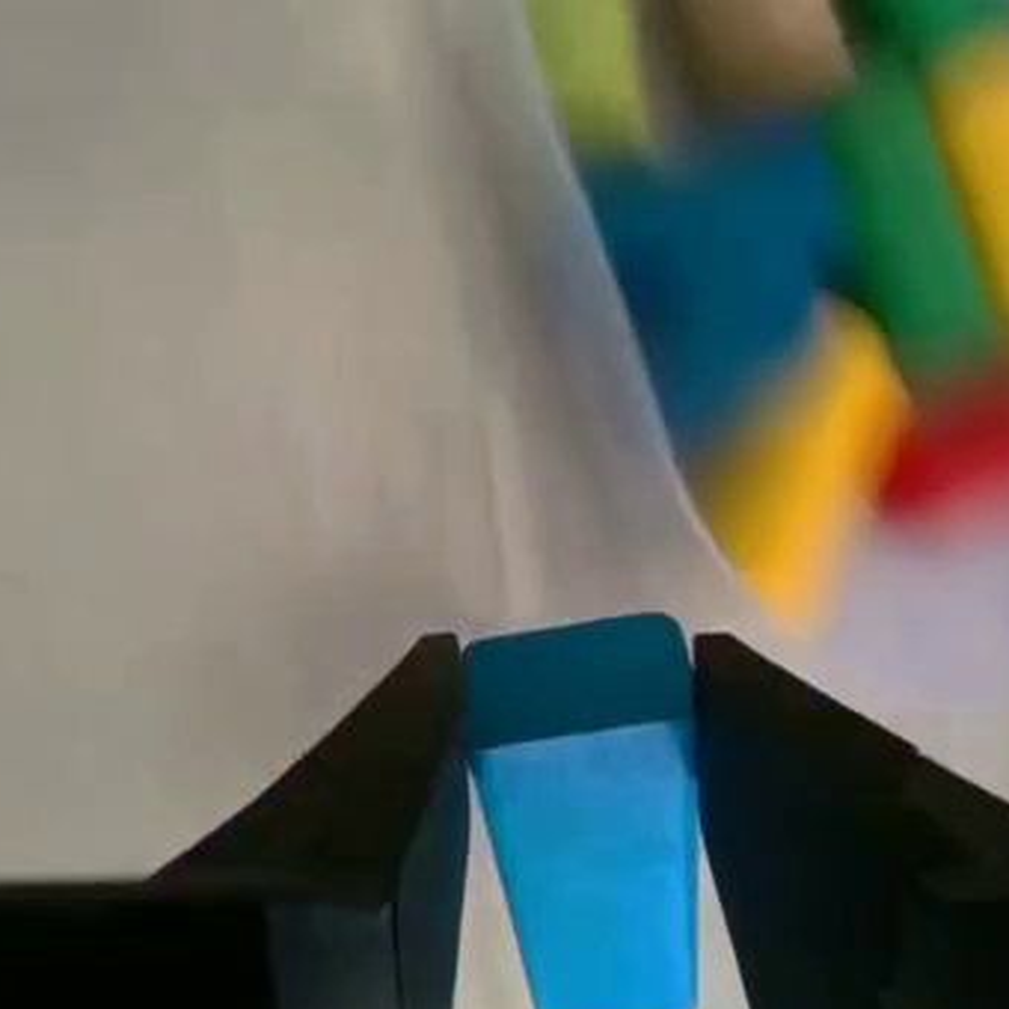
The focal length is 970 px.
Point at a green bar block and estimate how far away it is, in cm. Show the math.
Pixel: (921, 271)
Endpoints: (858, 83), (950, 375)
Span in the image = sqrt((950 - 858)^2 + (375 - 83)^2) = 306 px
True span: about 6.9 cm
Depth = focal length * true span / span in the image = 970 * 6.9 / 306 = 21.9 cm
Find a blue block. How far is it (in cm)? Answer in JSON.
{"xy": [577, 687], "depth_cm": 10.3}
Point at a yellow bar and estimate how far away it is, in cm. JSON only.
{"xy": [998, 129], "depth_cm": 21.8}
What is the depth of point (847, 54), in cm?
21.4
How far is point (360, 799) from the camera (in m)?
0.068
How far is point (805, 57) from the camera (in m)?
0.212
